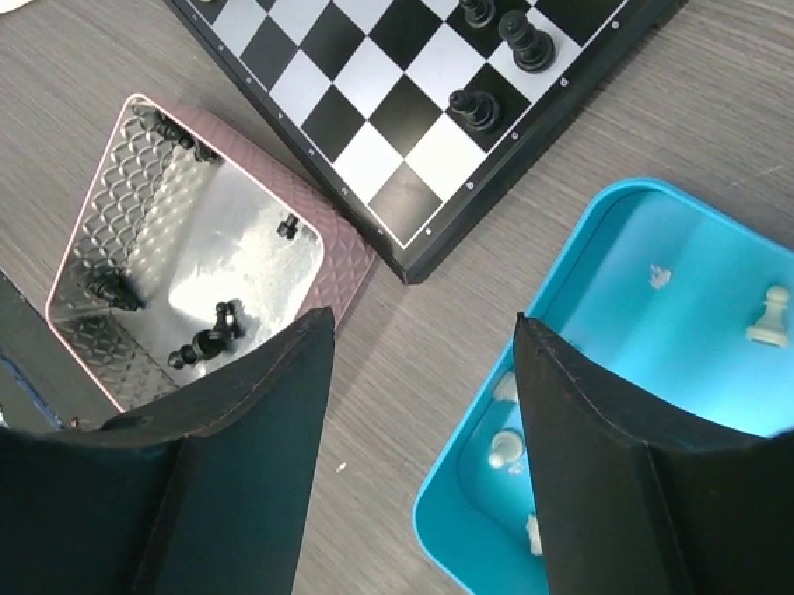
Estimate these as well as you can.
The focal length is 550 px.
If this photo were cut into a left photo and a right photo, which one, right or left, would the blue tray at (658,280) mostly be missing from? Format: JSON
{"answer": "left"}
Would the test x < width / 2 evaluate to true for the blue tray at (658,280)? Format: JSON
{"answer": "no"}
